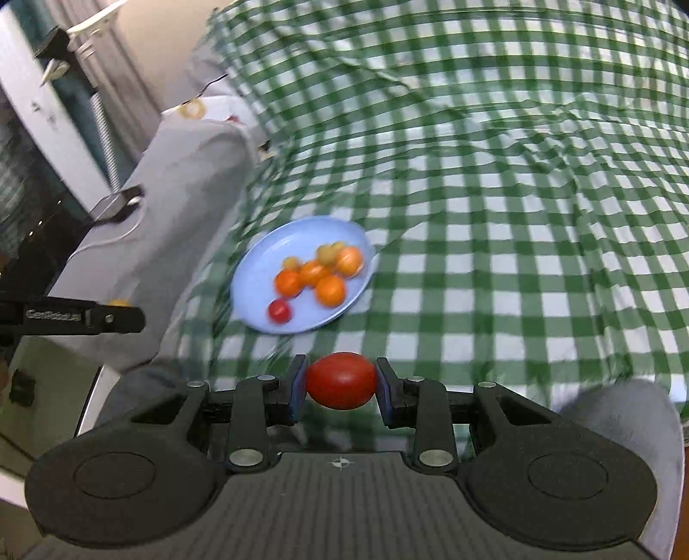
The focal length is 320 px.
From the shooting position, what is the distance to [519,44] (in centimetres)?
45.3

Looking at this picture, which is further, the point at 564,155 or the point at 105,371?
the point at 105,371

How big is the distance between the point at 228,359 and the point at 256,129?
0.525 m

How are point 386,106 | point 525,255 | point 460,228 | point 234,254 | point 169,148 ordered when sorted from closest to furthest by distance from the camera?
point 525,255
point 460,228
point 234,254
point 169,148
point 386,106

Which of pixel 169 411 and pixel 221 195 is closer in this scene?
pixel 169 411

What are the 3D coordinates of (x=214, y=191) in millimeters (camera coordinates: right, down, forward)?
(-240, -180, 552)

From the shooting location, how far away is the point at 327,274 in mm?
407

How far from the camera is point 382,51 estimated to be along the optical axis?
1.796 ft

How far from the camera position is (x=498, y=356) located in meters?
0.296

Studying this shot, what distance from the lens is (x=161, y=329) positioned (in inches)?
16.63

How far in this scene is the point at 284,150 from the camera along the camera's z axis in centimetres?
66.3

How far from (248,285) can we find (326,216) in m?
0.163

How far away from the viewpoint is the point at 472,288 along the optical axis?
35.4 centimetres

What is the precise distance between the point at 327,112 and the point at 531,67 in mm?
476

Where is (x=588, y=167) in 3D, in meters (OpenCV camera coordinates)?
(0.418, -0.206, 0.401)

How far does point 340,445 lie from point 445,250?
26.8 cm

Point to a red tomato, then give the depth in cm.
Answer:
[341,380], 12.4 cm

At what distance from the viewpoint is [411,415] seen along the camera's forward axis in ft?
0.303
